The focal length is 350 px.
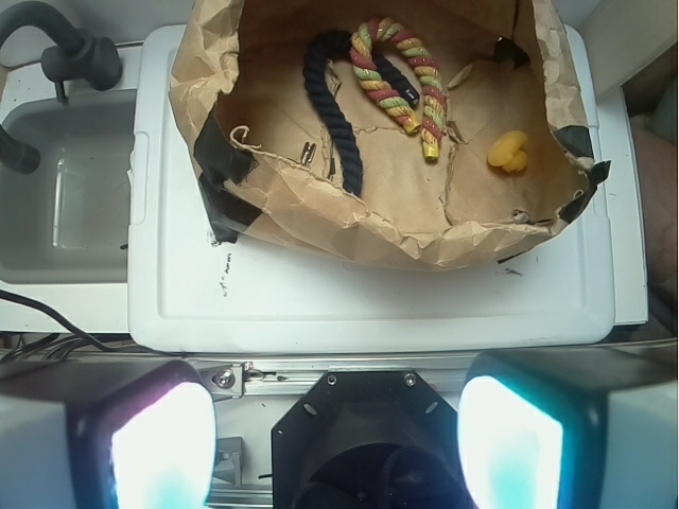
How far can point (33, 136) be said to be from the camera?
1.091 ft

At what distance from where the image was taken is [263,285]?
0.977 ft

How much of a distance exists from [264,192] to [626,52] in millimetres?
326

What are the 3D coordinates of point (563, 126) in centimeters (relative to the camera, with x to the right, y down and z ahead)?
(14.1, -7.8, 19.4)

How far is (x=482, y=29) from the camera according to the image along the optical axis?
0.957 feet

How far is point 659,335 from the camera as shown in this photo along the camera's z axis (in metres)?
0.288

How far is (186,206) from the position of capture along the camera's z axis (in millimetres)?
305

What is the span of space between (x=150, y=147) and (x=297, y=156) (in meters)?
0.136

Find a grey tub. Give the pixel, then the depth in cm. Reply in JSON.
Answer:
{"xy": [65, 202], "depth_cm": 33.4}

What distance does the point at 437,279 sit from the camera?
0.965 feet

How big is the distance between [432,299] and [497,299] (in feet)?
0.181

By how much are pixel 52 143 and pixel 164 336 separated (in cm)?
23.5

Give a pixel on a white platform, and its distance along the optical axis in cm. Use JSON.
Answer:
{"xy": [371, 302], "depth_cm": 29.4}

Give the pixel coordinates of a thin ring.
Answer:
[245, 130]

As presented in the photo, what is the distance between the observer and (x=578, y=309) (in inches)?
11.35

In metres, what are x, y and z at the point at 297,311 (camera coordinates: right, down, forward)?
(-0.021, 0.043, 0.295)

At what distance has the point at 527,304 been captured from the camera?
0.290 m
